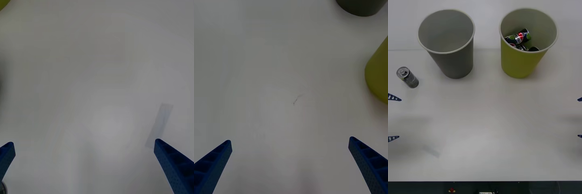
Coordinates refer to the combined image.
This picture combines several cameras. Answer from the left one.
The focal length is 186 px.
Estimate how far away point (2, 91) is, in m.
0.405
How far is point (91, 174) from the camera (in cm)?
31.7
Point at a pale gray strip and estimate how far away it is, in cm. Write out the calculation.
Pixel: (159, 125)
Edges: (150, 148), (167, 103)
Size in the image = sqrt((167 - 150)^2 + (148 - 103)^2) = 48 px
Real size ≈ 8.3 cm
Distance = focal length * real size / size in the image = 186 * 8.3 / 48 = 32.2 cm
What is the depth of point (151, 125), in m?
0.320
